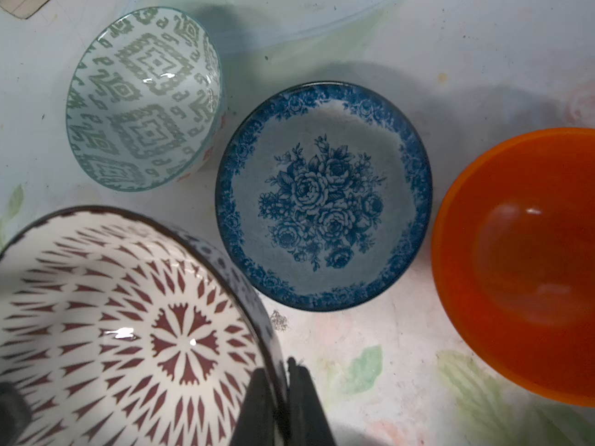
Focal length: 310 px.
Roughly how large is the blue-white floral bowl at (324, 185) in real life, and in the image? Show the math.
Real span ≈ 11.7 cm
Edges: (323, 82), (323, 310)
Span in the image = 310 − 82 = 228 px
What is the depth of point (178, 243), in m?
0.093
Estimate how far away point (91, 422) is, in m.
0.127
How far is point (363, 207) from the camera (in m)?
0.201
